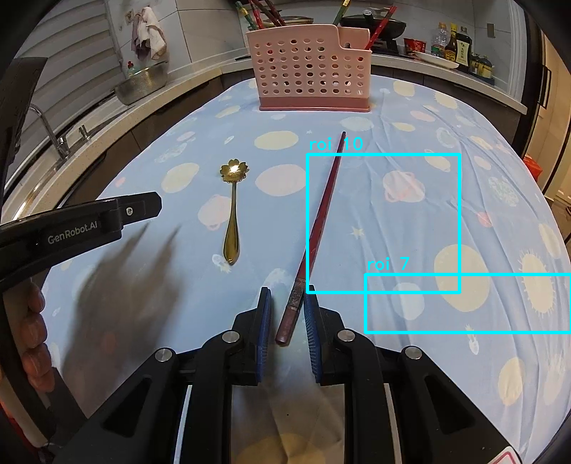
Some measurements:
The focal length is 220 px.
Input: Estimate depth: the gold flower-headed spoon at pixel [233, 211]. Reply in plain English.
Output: The gold flower-headed spoon at pixel [233, 211] has a depth from the camera of 17.9 cm.
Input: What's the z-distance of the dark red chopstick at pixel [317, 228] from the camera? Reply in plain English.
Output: In this image, the depth of the dark red chopstick at pixel [317, 228] is roughly 15.6 cm.
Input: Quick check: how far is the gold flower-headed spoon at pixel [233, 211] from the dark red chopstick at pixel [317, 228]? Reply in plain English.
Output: The gold flower-headed spoon at pixel [233, 211] and the dark red chopstick at pixel [317, 228] are 7.2 cm apart.
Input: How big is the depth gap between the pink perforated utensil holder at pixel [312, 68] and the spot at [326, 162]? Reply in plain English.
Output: The pink perforated utensil holder at pixel [312, 68] is farther from the camera than the spot at [326, 162] by 4.3 cm.
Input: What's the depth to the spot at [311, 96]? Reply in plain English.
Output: The estimated depth of the spot at [311, 96] from the camera is 29.1 cm.
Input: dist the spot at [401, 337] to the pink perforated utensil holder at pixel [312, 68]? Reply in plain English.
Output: The vector from the spot at [401, 337] to the pink perforated utensil holder at pixel [312, 68] has a length of 34.0 cm.
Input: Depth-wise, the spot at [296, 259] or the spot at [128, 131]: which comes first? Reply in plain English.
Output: Between the spot at [296, 259] and the spot at [128, 131], the one that comes first in depth is the spot at [296, 259].
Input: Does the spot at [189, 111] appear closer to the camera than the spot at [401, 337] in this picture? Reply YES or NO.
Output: NO
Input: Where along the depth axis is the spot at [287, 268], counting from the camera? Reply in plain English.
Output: The range from the camera to the spot at [287, 268] is 14.1 cm.
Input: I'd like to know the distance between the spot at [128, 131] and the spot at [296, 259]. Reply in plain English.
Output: The real-world distance between the spot at [128, 131] and the spot at [296, 259] is approximately 58.2 cm.
